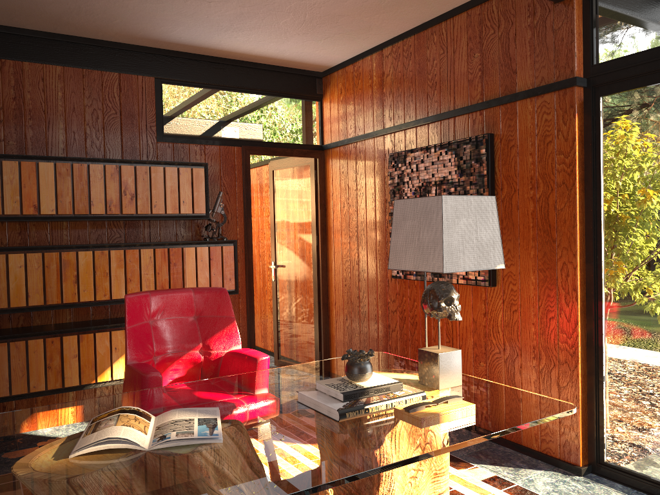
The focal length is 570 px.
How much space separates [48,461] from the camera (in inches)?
61.9

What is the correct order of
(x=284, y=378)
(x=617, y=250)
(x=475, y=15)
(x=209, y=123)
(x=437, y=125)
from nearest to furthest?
(x=284, y=378) < (x=617, y=250) < (x=475, y=15) < (x=437, y=125) < (x=209, y=123)

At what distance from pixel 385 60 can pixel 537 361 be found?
7.56 feet

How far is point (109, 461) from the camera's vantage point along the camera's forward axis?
1561mm

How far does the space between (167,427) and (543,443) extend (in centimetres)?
213

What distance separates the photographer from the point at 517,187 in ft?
10.3

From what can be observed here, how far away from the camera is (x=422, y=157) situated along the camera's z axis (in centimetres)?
366

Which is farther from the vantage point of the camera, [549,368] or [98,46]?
[98,46]

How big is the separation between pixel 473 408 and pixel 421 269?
0.52 metres

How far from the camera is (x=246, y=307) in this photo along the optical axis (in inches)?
175

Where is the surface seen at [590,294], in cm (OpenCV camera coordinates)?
(130, 23, 285)

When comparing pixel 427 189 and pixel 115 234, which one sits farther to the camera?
pixel 115 234

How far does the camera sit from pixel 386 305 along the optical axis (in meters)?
4.16

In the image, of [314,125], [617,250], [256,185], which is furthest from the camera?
[256,185]

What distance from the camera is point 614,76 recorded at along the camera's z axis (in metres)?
2.70

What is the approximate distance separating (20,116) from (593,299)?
11.6 ft

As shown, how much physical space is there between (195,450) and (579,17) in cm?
263

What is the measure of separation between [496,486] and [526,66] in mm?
2152

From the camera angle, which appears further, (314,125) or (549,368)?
(314,125)

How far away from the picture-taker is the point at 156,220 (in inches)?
154

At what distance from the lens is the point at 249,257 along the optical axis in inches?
176

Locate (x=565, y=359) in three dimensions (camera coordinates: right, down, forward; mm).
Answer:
(1199, 572, 2908)

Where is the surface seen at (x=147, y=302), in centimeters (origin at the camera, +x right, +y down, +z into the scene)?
(-96, 29, 299)
